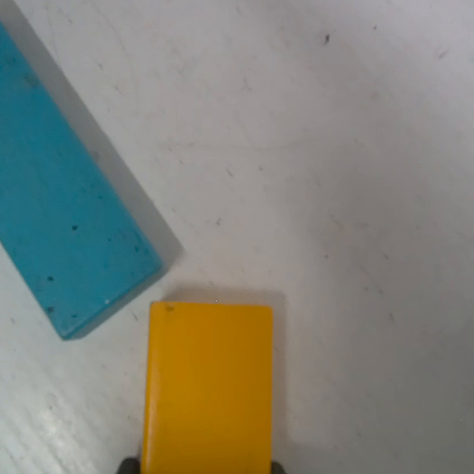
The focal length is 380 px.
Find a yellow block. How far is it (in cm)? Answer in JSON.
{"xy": [211, 342], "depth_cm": 8.7}
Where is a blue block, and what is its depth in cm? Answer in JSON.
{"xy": [78, 247], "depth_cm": 9.2}
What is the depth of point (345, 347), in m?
0.102
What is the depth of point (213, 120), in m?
0.107
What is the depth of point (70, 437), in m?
0.097
